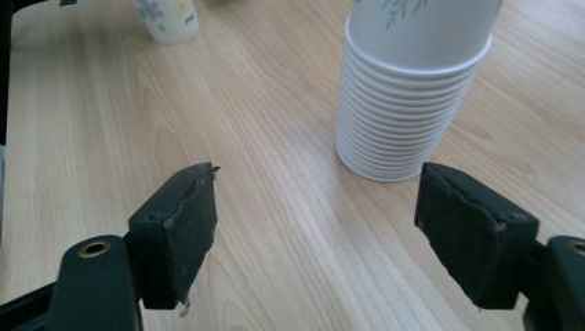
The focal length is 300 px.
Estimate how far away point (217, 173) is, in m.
0.228
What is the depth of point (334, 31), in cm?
32.2
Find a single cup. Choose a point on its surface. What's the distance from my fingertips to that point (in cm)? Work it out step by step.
Where the fingertips would meet: pixel (315, 182), depth ≈ 11.2 cm
Single cup: pixel (166, 17), depth ≈ 30.4 cm
Forward = object depth − fingertip depth = 30.4 − 11.2 = 19.2 cm
Right of the fingertips ≈ -13.7 cm
Down from the fingertips ≈ -15.8 cm
Straight-line distance = √(forward² + right² + down²) = √(19.2² + (-13.7)² + (-15.8)²) = 28.4 cm
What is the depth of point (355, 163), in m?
0.211
